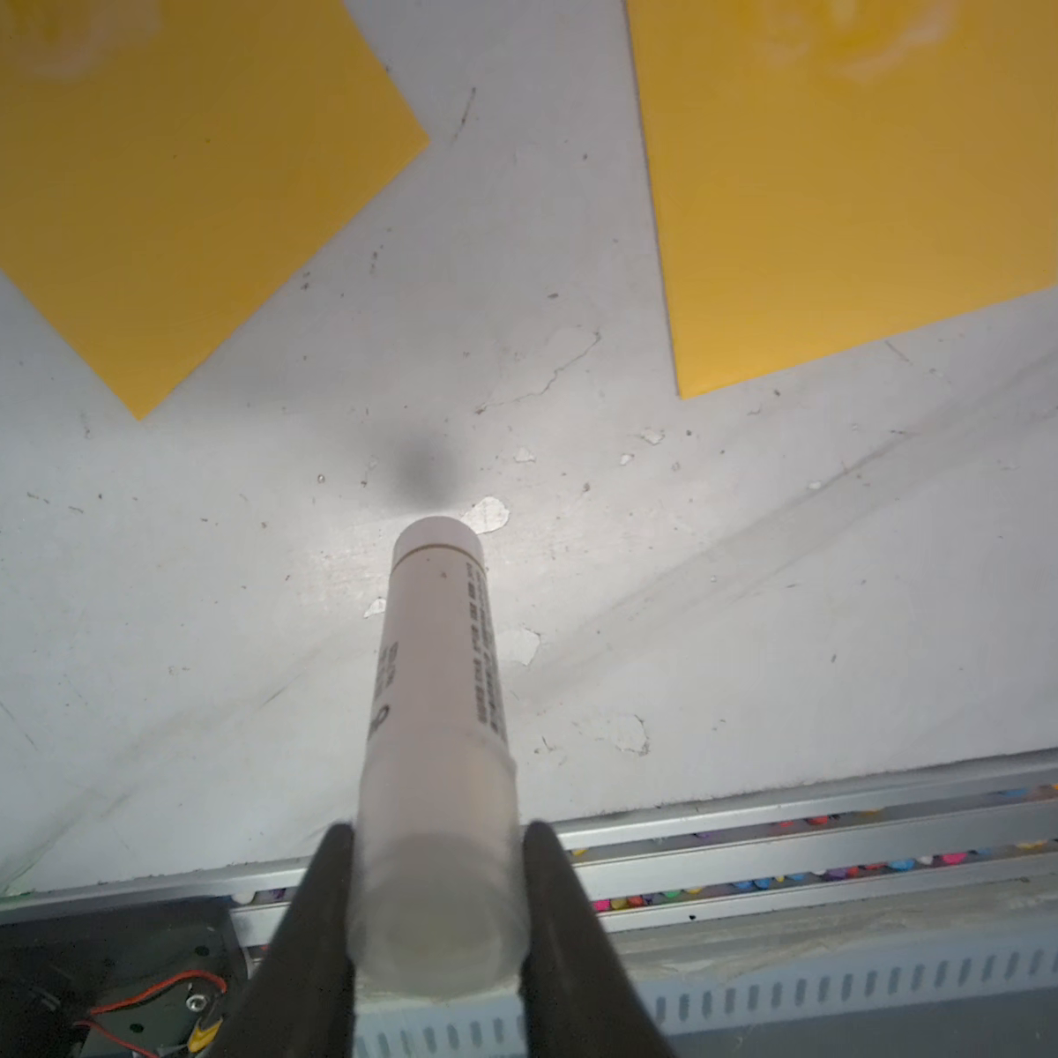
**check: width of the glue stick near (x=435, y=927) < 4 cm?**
yes

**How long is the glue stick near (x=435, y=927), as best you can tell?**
9.5 cm

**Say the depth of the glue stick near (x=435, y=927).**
7.6 cm

